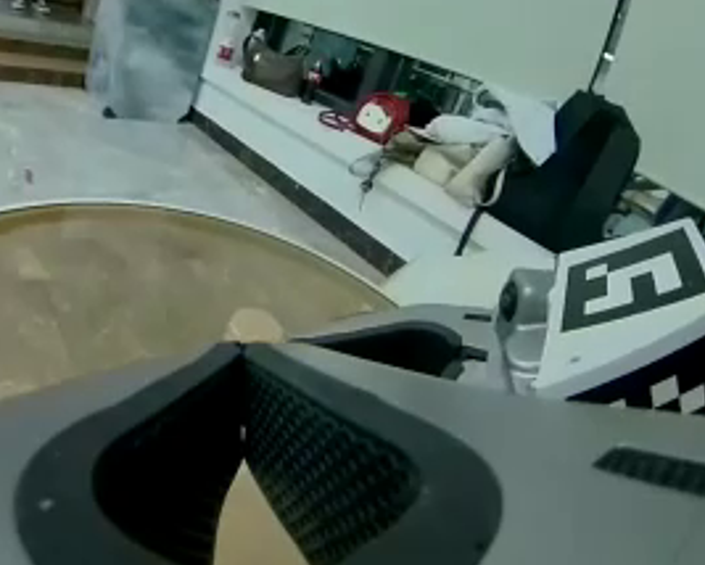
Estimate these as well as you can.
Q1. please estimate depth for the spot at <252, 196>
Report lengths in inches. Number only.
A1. 61.9

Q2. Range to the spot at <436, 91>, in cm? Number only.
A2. 164.3

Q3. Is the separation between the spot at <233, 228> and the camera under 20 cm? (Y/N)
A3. N

